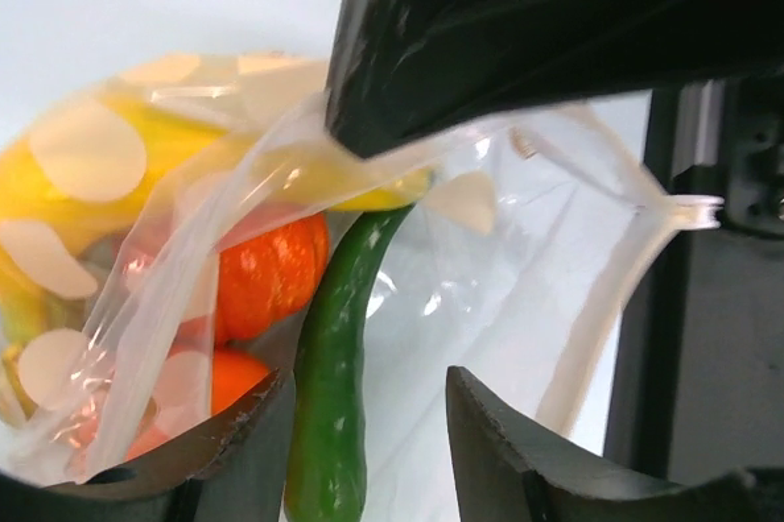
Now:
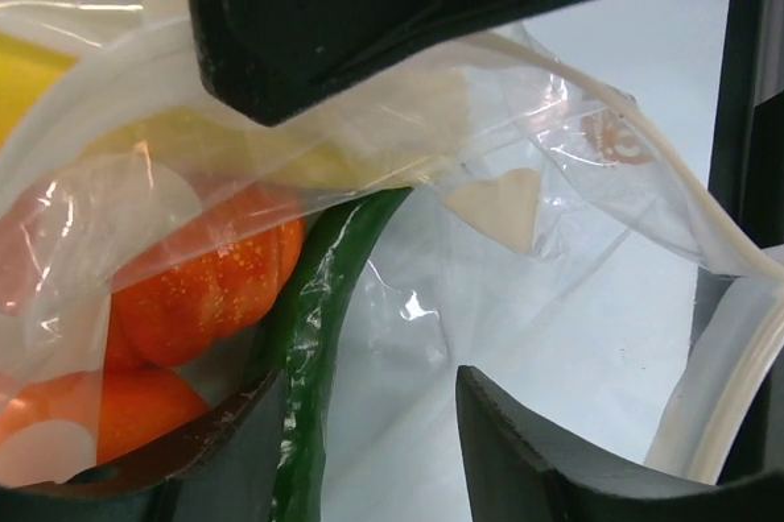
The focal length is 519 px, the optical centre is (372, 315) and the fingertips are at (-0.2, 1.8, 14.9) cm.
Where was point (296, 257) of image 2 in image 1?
[327, 258]
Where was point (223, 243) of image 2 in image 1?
[282, 243]
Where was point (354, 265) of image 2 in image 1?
[370, 272]
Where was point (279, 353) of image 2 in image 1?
[319, 339]
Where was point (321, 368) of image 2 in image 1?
[353, 352]
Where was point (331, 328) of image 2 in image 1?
[357, 323]
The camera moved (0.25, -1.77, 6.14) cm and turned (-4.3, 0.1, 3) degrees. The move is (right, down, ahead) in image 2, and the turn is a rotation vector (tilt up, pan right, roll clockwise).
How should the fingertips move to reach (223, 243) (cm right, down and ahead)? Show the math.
Match in image 1: (282, 243)
Lens distortion: small
Without the rotation = (282, 243) rotated by (4.3, -0.1, -3) degrees = (275, 208)
Parallax in x = 275 − 223 = 52 px
Pixels from centre = 275 − 372 = -97 px
Depth = (focal length × move right − pixels from centre × move ahead) / parallax = (519 × 0.25 − (-97) × 6.14) / 52 = (129.75 − (-595.58)) / 52 = 725.33 / 52 = 13.9 cm
Right of the camera = (x − centre x) × depth / focal length = (223 − 372) × 13.9 / 519 = -4.0 cm
Down from the camera = (y − centre y) × depth / focal length = (243 − 315) × 13.9 / 519 = -1.9 cm
From the fingertips = (right, down, depth) − fingertips = (-4.0, -1.9, 13.9) − (-0.2, 1.8, 14.9) = (-3.8, -3.7, -1.0) cm
If I closed now, would that point be between the fingertips? no
